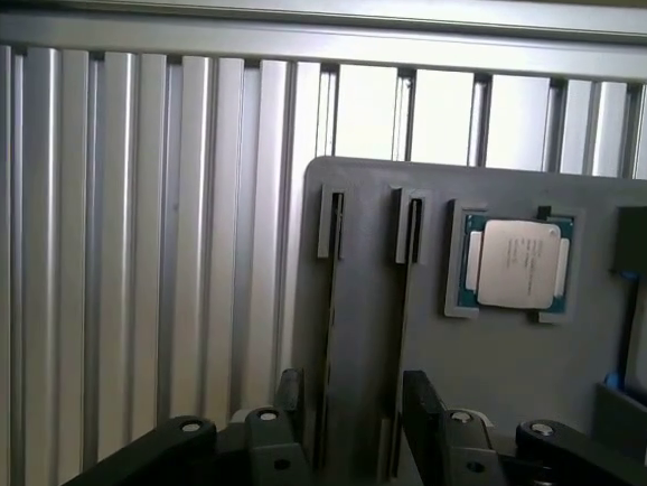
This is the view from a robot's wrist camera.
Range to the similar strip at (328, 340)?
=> Approx. 8.8 inches.
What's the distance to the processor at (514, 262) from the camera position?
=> Approx. 8.4 inches.
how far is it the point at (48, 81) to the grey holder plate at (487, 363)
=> Approx. 10.8 inches.
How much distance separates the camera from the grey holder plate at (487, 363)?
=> Approx. 9.0 inches.
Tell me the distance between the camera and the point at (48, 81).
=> Approx. 9.1 inches.
